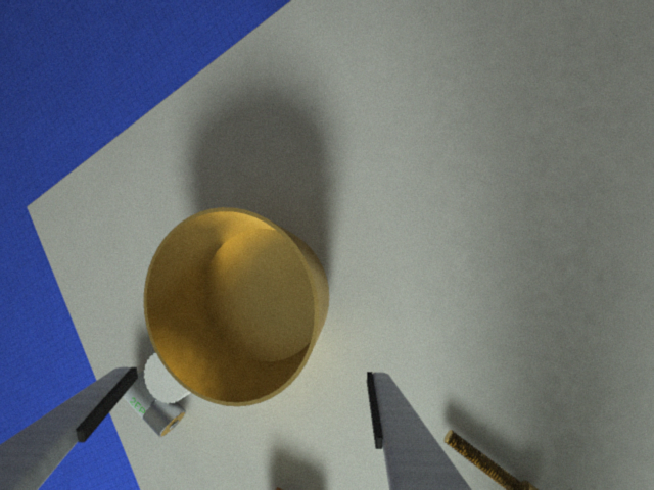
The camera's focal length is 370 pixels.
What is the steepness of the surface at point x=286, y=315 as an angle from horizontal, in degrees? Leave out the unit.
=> 0
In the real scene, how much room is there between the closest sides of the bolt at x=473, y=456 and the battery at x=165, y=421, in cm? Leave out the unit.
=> 20.5
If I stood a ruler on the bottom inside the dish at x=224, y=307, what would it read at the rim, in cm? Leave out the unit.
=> 5.2
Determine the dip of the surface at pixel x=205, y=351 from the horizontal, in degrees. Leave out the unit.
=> 79
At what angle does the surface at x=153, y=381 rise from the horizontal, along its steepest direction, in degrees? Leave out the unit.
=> 0
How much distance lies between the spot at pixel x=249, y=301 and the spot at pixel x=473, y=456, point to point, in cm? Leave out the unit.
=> 18.8
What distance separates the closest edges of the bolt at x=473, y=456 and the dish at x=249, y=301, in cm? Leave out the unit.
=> 10.6
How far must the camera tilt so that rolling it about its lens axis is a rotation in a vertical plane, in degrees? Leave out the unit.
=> 73
